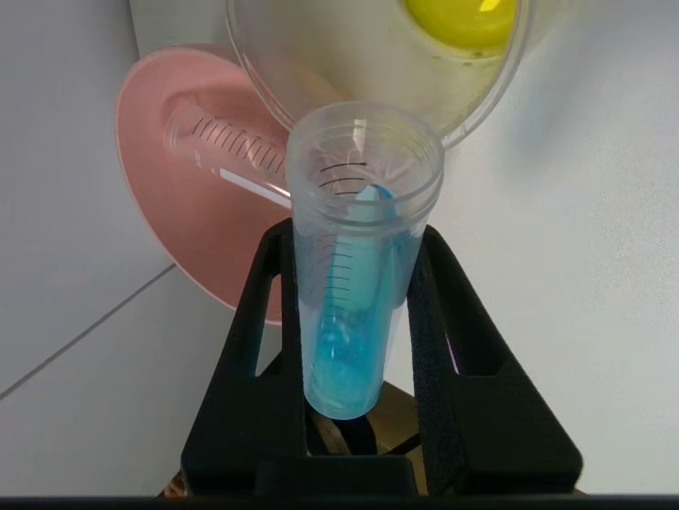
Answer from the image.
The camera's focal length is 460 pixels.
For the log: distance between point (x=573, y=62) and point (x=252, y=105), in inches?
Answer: 6.1
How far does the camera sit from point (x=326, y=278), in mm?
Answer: 111
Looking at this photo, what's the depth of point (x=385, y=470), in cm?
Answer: 6.4
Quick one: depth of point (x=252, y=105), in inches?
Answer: 9.8
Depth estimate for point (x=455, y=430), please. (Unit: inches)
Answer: 2.8
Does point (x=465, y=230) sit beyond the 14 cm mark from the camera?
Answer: yep
